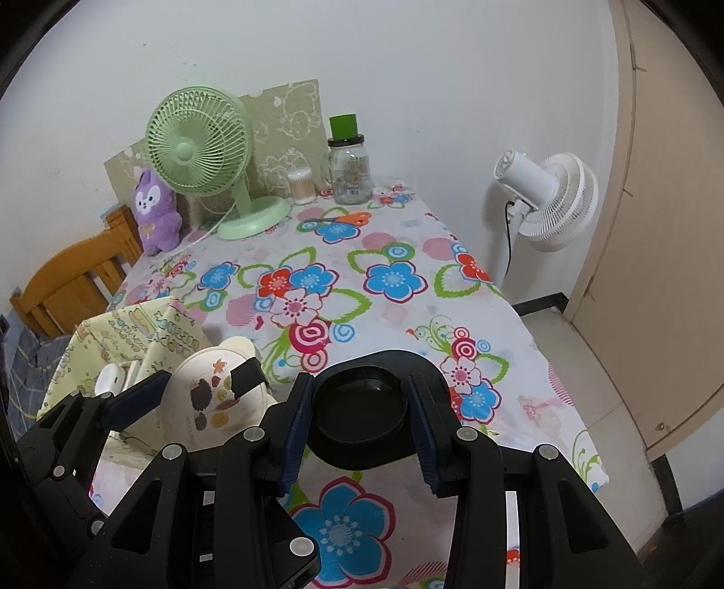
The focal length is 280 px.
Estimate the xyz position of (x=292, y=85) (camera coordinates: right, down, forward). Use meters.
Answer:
(-0.149, -0.497, 0.454)

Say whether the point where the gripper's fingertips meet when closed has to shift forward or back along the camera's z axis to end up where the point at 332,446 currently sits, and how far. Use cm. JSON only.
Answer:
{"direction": "back", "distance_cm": 2.0}

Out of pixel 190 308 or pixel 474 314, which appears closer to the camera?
pixel 474 314

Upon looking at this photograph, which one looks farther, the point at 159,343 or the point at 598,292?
the point at 598,292

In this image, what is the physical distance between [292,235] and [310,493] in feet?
1.356

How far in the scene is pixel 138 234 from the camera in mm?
570

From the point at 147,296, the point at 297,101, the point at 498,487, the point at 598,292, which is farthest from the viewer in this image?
the point at 598,292

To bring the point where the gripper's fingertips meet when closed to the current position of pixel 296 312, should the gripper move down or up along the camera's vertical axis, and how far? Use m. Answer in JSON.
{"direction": "up", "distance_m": 0.034}

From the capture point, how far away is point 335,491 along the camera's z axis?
186 mm

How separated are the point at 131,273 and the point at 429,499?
0.727 m

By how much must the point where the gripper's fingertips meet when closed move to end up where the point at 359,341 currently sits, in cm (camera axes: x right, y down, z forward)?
(-0.1, -0.4, 16.3)

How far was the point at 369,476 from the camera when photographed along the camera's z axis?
0.632 feet

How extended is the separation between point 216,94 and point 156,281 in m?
0.368

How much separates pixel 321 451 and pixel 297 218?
499mm

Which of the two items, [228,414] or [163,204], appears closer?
[228,414]

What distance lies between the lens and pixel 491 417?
0.212 m

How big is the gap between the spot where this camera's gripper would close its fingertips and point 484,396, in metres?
0.156

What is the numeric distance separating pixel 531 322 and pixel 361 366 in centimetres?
133.1

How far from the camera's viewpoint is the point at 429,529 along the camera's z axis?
0.154 metres

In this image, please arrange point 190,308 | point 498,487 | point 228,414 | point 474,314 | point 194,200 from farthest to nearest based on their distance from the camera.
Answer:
point 194,200 > point 190,308 > point 474,314 > point 228,414 > point 498,487

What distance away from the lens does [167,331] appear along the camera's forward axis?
0.207 meters

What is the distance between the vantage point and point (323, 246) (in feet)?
1.430

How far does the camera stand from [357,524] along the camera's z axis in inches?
6.47

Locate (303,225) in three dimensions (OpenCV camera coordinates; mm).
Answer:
(-106, -161, 503)

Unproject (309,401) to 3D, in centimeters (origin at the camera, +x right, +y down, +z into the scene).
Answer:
(-2.0, 3.7, 10.8)

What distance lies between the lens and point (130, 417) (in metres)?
0.104

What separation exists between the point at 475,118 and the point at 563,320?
1.089m
